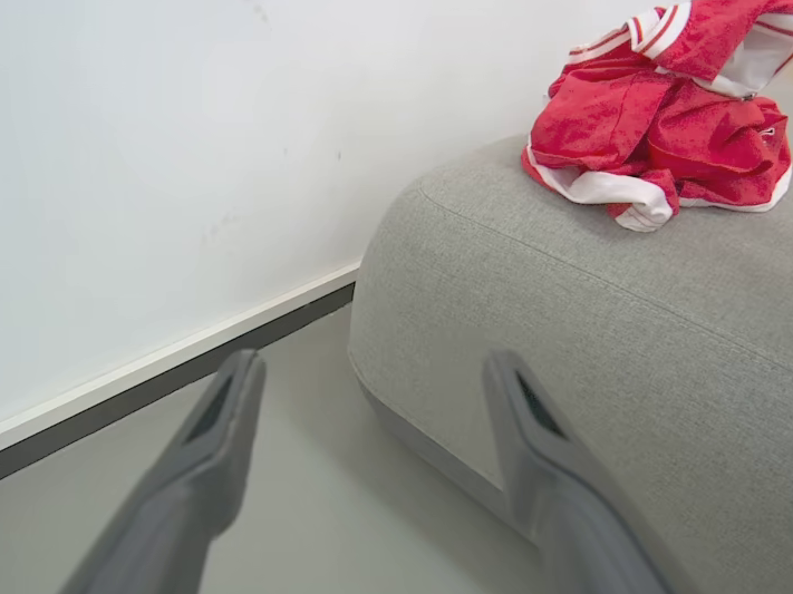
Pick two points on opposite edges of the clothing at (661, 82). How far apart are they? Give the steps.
Real size ~ 15.1 cm
Opposite edges: (649, 11), (684, 206)
Size in the image = sqrt((684 - 649)**2 + (206 - 11)**2) = 198 px
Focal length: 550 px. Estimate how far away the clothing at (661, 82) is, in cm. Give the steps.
Distance = focal length * real size / size in the image = 550 * 15.1 / 198 = 41.9 cm
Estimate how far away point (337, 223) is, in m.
0.79
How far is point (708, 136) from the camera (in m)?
0.41
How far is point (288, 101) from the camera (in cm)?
62.1
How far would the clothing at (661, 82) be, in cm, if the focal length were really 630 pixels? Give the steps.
Distance = focal length * real size / size in the image = 630 * 15.1 / 198 = 48.0 cm
